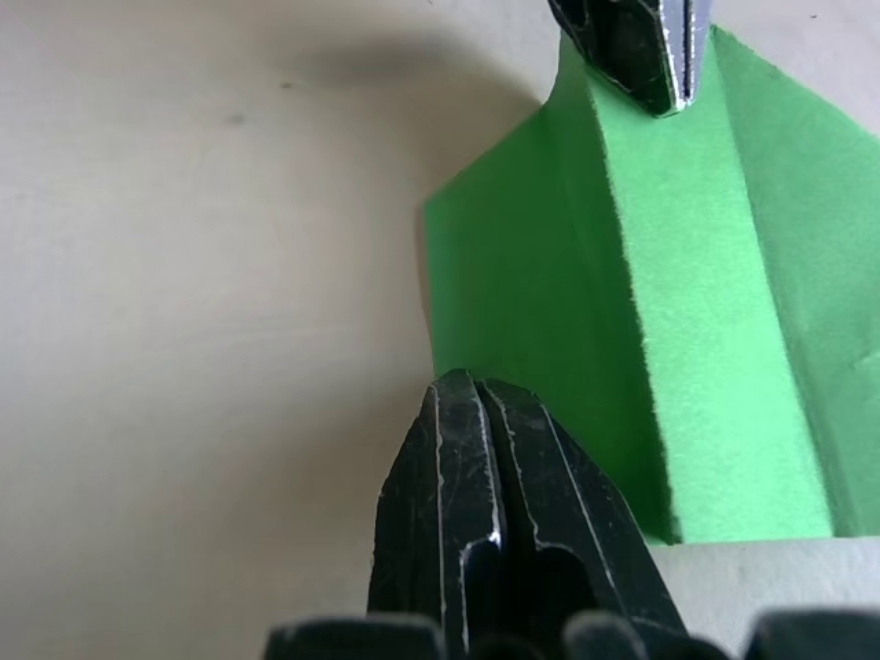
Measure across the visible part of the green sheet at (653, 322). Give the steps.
Physical size ≈ 7.7 cm
Endpoints: (653, 118), (653, 535)
Size in the image = 535 − 118 = 417 px
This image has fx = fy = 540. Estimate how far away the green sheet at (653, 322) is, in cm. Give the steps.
Distance from the camera = focal length × physical size / size in the image = 540 × 7.7 / 417 = 10.0 cm
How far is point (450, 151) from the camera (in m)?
0.128
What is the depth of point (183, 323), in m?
0.101
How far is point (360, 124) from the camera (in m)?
0.128
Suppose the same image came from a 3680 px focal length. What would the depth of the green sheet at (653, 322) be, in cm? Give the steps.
Distance from the camera = focal length × physical size / size in the image = 3680 × 7.7 / 417 = 68.0 cm
